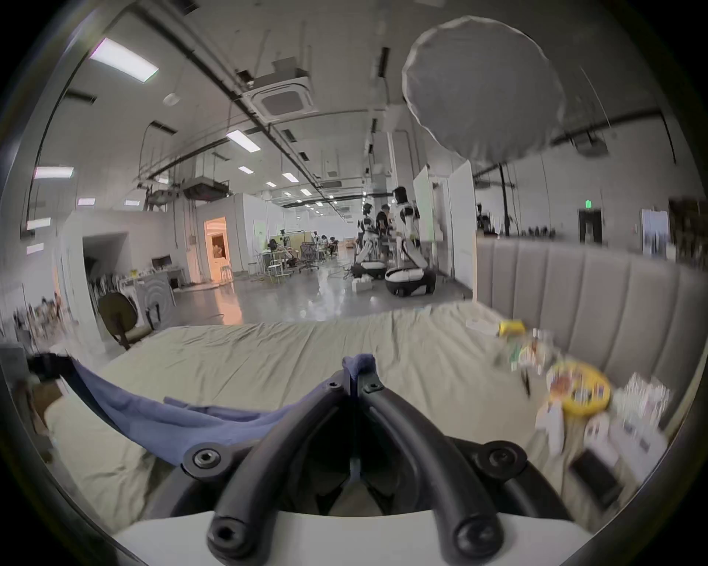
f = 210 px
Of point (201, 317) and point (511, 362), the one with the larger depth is point (201, 317).
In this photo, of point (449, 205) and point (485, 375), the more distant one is point (449, 205).
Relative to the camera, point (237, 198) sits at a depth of 20.6 feet.
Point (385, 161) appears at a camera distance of 21.8 feet.
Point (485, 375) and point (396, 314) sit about 1.9 feet from each other.
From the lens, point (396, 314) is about 3.3 feet away.
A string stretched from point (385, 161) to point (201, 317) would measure 23.7 feet.
